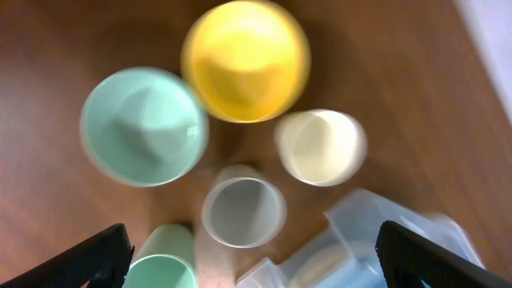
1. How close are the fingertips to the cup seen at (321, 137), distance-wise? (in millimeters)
251 millimeters
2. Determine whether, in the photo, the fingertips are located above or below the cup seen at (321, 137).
below
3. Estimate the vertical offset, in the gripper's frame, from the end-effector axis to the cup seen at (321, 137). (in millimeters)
down by 64 millimeters
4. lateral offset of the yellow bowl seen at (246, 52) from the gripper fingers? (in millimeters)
left by 13 millimeters
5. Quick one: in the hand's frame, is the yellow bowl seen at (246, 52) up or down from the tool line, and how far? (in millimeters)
up by 36 millimeters
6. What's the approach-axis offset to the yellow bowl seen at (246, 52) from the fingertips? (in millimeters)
245 millimeters
